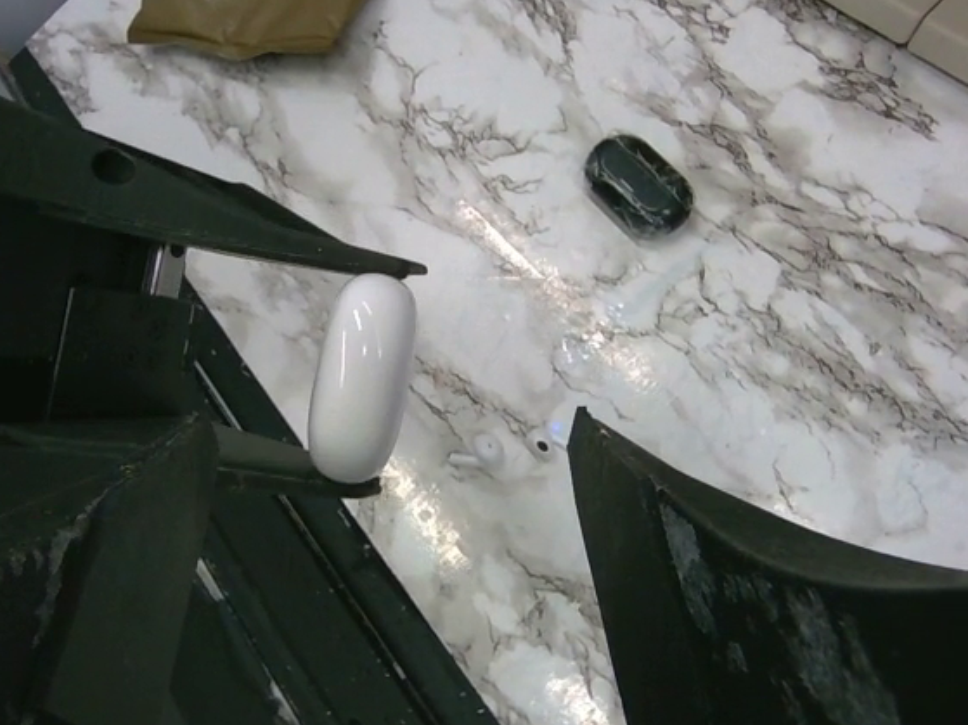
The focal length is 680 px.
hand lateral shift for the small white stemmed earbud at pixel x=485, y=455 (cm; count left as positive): -5
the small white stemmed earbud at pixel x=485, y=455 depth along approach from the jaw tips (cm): 12
